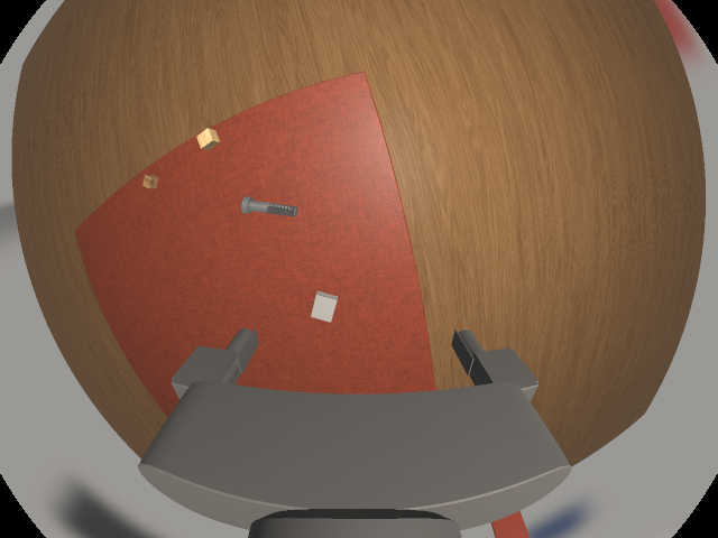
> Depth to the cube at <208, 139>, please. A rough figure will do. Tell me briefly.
About 30 centimetres.
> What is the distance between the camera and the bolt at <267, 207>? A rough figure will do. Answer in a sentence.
It's roughly 34 centimetres from the lens.
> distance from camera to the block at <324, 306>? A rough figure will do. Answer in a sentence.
I'd estimate 39 centimetres.
